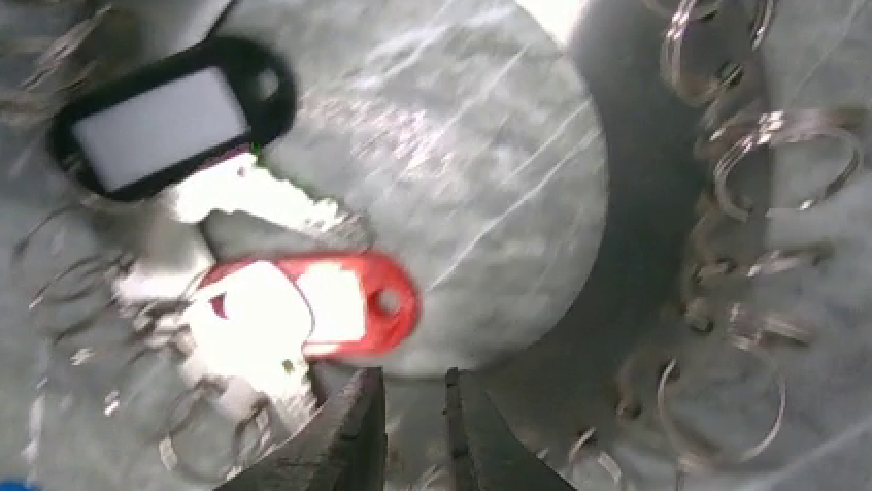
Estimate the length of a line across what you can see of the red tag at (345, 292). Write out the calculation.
Physical size: about 2.2 cm
Edge pixels: (343, 255), (350, 356)
Size in pixels = sqrt((350 - 343)^2 + (356 - 255)^2) = 101 px
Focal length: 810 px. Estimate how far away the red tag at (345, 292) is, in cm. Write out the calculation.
Distance = focal length * physical size / size in pixels = 810 * 2.2 / 101 = 17.6 cm
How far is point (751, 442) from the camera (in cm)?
15.8
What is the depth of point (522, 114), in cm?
14.5
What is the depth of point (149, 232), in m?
0.177
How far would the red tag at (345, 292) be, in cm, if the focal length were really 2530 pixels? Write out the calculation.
Distance = focal length * physical size / size in pixels = 2530 * 2.2 / 101 = 55.1 cm
